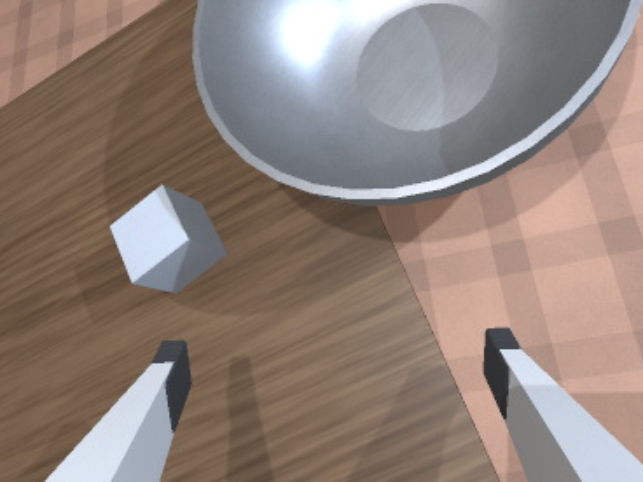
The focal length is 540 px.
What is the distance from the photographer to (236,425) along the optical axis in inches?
8.80

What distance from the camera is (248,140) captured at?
193 mm

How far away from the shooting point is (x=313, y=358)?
0.217 metres

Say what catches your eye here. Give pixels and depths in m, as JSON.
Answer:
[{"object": "bowl", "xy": [423, 0], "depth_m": 0.228}, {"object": "cube", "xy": [166, 240], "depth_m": 0.220}]

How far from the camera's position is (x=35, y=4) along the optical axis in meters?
0.347

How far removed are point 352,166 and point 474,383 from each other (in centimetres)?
9.0

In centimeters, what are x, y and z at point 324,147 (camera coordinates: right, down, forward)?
(0.1, -3.8, 21.6)

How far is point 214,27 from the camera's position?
20.6cm

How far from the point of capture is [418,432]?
0.644 ft

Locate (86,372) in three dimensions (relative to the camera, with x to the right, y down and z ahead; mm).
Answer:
(-106, 59, 258)

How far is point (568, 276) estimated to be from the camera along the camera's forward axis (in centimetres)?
18.9

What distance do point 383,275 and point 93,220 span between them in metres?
0.156

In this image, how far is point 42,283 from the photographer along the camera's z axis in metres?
0.282
